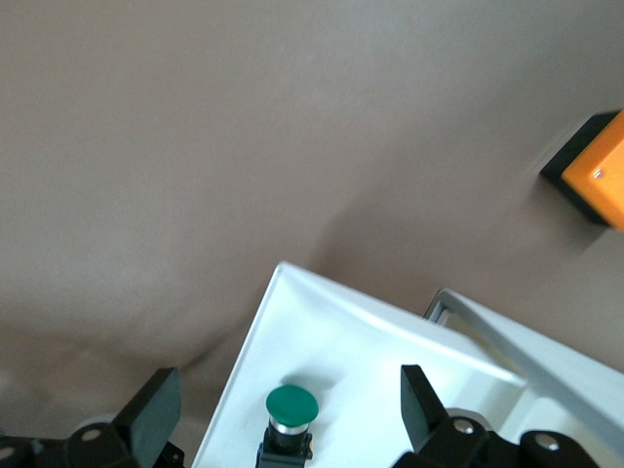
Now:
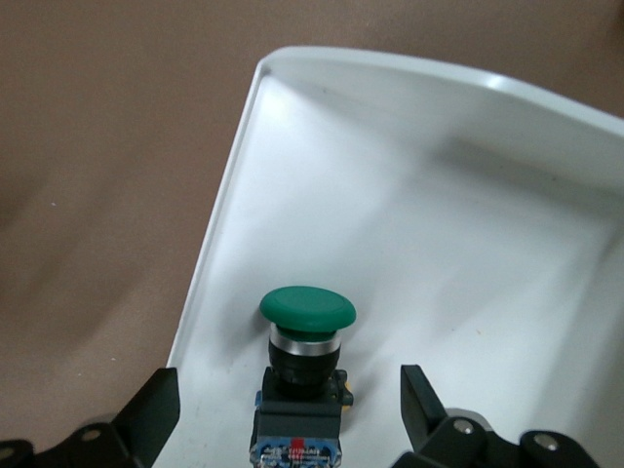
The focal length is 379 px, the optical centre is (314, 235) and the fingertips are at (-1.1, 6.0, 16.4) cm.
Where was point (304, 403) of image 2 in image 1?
[285, 456]
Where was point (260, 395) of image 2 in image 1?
[262, 446]
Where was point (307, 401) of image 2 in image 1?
[287, 455]
